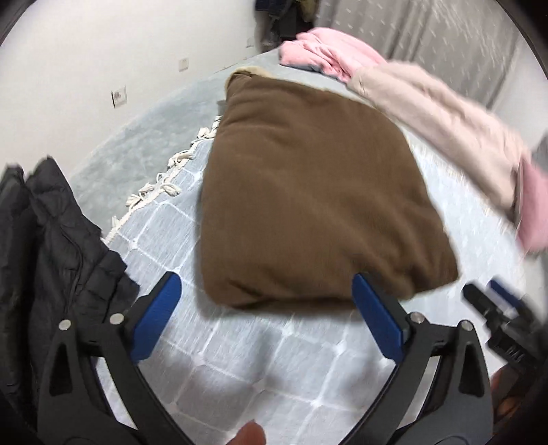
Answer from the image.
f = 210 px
**Question:** Given the point at <314, 44> and the point at <223, 332>, return the one closer to the camera.
**Answer:** the point at <223, 332>

**Question:** what depth is the point at <357, 334> at
(in millimeters)
**Answer:** 175 millimeters

**Question:** Who's farther from the camera here, the point at <167, 52> or the point at <195, 226>?
**Answer:** the point at <167, 52>

**Question:** Looking at this photo, what's the depth of the point at <409, 170>? (in millimeters)
**Answer:** 190 millimeters

**Question:** How much distance separates the camera from the point at <371, 232>? (in millimeters)
**Answer:** 166 millimeters

**Question:** Estimate the true distance between the point at <371, 232> and the point at <195, 226>. (in millimeters)
**Answer:** 177 millimeters

**Question:** The point at <314, 44> to the point at <223, 332>, how far? (in millimeters)
**Answer:** 973 millimeters

